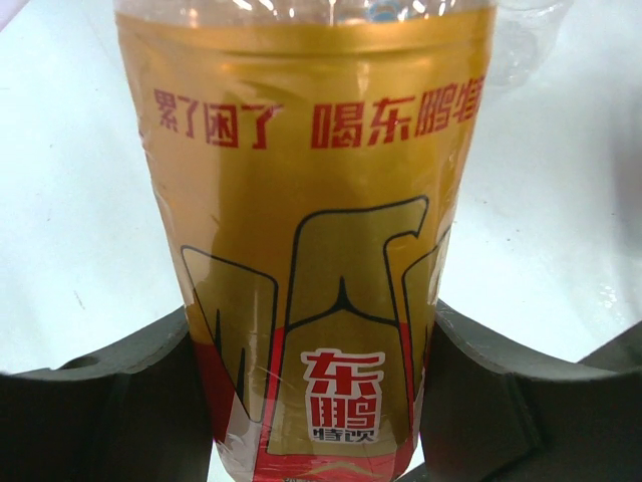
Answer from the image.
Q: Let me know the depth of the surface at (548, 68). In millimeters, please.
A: 311 mm.
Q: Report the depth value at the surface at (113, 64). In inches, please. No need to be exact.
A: 18 in.
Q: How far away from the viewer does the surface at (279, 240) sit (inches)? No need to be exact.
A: 3 in.
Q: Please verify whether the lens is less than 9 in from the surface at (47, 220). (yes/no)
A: No.
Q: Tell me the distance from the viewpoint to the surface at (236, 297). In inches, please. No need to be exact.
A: 3 in.
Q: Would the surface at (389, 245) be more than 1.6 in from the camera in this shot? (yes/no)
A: Yes.
